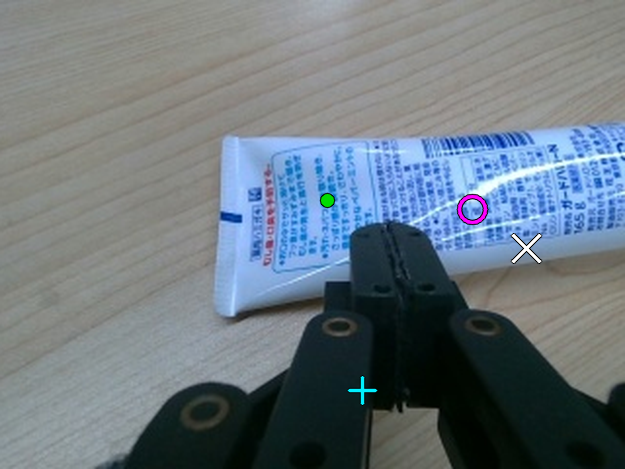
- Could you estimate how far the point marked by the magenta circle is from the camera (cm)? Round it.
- Maybe 12 cm.
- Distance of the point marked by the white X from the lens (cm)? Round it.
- It's about 12 cm away.
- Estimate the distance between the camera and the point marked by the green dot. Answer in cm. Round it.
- About 13 cm.
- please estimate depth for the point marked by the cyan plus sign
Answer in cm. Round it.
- 6 cm, roughly.
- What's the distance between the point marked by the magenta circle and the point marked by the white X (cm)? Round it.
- Just about 2 cm.
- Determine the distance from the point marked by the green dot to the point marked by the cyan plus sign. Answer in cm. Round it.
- About 8 cm, straight-line.
